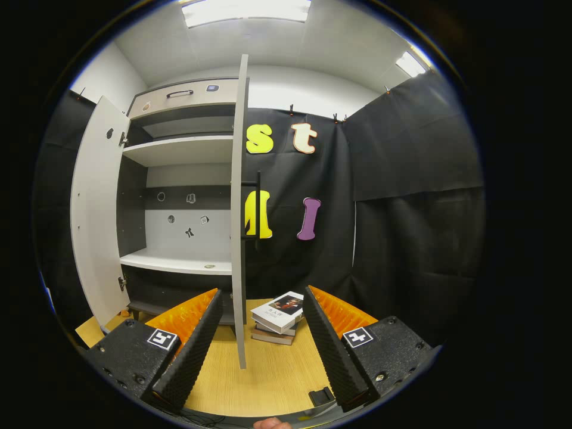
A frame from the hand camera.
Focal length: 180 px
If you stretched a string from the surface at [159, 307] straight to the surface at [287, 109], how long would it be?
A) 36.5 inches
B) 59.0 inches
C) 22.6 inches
B
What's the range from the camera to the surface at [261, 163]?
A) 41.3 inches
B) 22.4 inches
A
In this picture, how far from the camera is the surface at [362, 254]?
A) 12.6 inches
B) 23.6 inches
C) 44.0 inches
C
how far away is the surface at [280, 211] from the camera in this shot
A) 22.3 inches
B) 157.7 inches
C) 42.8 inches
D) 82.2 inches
C
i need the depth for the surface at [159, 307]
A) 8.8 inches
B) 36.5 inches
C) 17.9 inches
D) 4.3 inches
C
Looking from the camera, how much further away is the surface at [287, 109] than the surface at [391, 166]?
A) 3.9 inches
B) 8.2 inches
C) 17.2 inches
B
